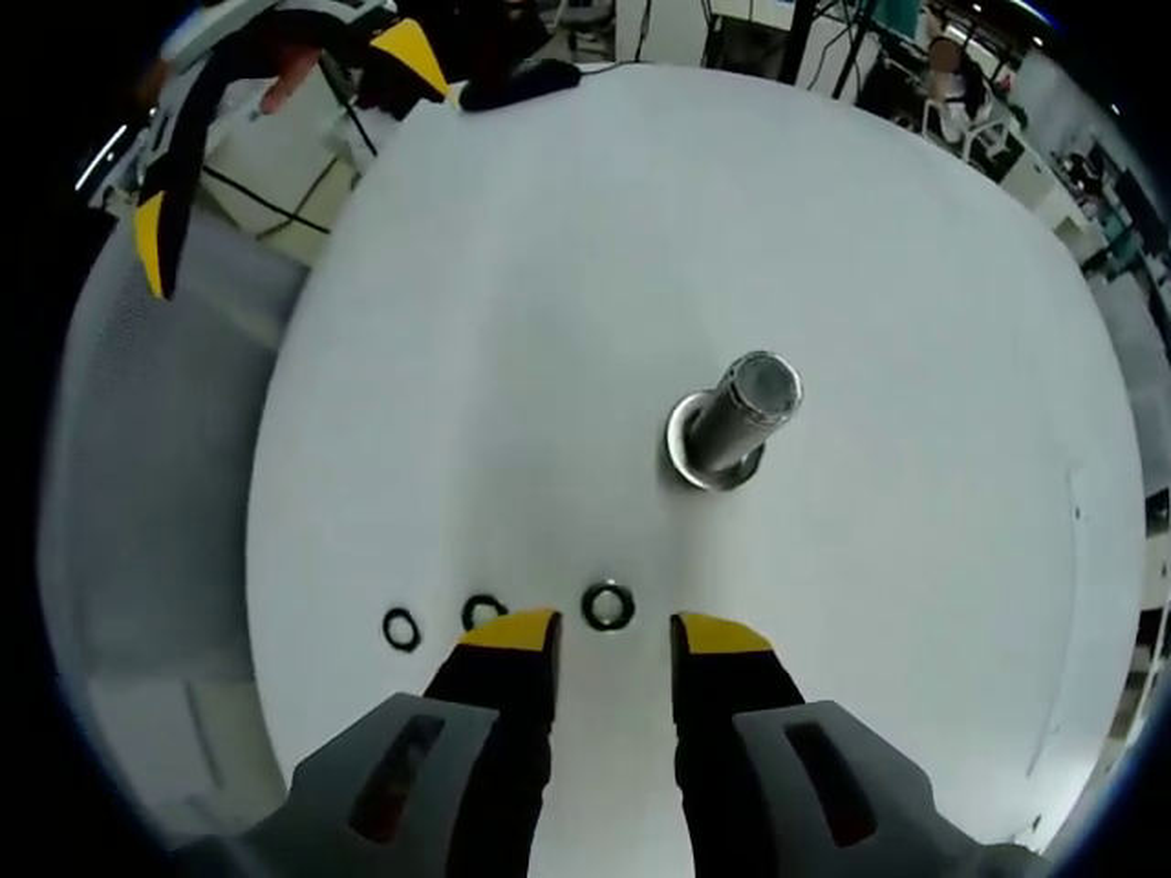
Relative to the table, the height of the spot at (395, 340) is 0.0 cm.
